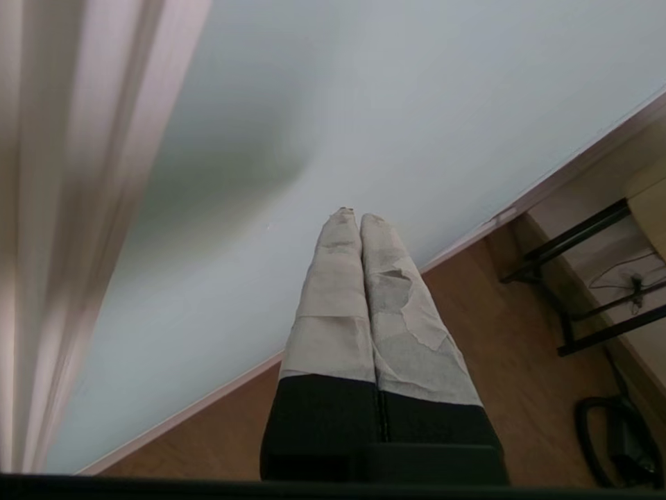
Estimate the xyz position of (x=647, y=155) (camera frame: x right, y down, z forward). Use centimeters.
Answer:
(91.5, -27.4, 132.8)

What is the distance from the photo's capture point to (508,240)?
1.581 m

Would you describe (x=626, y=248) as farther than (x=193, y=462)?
Yes

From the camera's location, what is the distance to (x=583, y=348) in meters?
1.366

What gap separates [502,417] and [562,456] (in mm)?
221

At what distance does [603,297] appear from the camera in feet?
4.996

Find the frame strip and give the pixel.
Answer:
[64,207]

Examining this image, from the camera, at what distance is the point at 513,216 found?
1609mm

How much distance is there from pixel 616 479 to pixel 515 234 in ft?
2.605

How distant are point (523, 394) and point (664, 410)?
0.665 metres

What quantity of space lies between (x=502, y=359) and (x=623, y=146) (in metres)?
0.739

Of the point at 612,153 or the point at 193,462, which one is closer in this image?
the point at 193,462

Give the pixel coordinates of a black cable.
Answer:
(582,428)

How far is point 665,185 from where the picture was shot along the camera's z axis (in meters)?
1.070

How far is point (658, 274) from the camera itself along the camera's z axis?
1.400 metres

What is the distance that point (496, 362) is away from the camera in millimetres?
1250

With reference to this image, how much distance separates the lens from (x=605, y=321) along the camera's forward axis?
1506 millimetres

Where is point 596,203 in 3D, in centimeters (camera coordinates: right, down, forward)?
(84.1, -15.0, 145.6)

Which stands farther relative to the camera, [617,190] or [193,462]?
[617,190]
